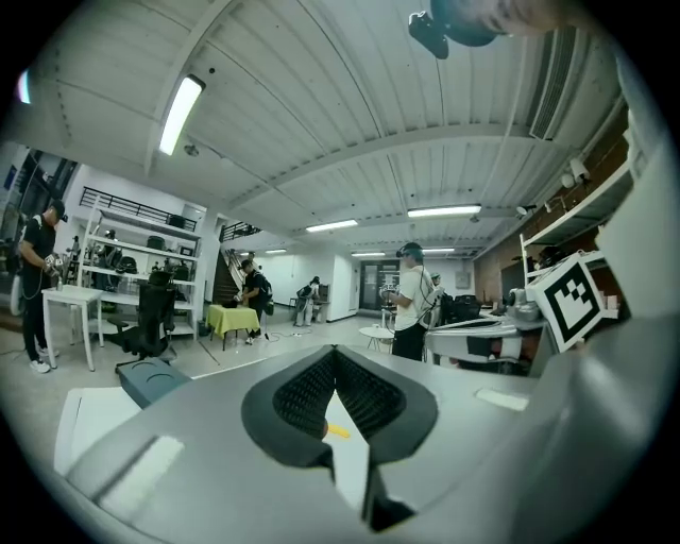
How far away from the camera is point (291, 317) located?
199.82 inches

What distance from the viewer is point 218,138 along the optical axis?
1.44 meters

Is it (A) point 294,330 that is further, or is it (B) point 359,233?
(B) point 359,233

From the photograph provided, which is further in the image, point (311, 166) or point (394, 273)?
point (394, 273)

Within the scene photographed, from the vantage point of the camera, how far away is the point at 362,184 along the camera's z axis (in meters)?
2.46

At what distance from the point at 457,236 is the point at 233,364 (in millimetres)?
5942

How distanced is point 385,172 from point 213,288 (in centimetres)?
554.3

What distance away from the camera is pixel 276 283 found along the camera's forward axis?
243.50 inches

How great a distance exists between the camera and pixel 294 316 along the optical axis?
5.05 m

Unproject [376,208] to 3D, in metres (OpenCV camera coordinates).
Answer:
(0.867, -1.305, 3.232)

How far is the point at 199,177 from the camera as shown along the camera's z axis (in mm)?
2150

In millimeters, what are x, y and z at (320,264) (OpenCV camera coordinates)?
(-547, -209, 5598)

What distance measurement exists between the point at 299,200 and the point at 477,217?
3.48 meters

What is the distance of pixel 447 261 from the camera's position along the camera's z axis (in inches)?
186.34

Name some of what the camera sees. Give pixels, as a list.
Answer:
- screwdriver [335,430]
- box [158,376]

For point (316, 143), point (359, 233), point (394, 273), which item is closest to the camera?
point (316, 143)

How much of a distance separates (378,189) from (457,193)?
144.1cm

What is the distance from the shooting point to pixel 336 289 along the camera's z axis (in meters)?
5.41
